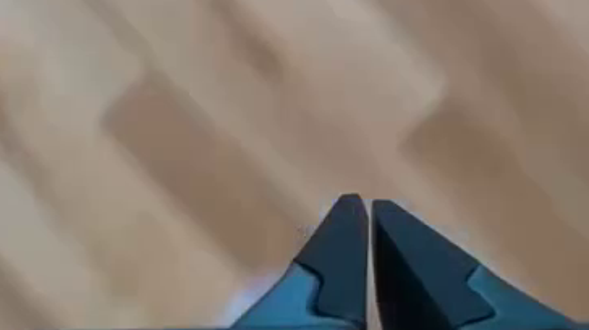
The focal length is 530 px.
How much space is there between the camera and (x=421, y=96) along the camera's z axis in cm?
22.9

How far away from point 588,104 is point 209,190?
0.174 meters

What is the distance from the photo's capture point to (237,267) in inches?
10.11

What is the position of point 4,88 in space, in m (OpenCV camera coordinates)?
(-0.140, -0.038, 0.261)

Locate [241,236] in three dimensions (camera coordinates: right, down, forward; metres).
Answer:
(-0.024, 0.034, 0.254)

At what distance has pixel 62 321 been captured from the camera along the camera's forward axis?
27.7 cm

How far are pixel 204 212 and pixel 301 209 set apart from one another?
0.153 feet

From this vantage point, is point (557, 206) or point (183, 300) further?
point (183, 300)

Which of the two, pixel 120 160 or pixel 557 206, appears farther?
pixel 120 160

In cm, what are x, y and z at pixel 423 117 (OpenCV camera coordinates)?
(5.7, -2.1, 23.0)

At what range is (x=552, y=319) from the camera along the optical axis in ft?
0.198

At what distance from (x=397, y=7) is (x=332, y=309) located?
0.615ft

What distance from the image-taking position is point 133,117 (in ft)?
0.829

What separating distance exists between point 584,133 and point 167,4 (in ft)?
0.640

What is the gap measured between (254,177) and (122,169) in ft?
0.213

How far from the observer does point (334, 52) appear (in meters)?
0.232

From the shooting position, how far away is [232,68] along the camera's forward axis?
0.241 metres

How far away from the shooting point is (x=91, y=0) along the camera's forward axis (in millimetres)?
246

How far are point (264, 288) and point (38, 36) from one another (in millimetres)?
161

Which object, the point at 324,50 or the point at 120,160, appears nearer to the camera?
the point at 324,50

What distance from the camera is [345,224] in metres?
0.089
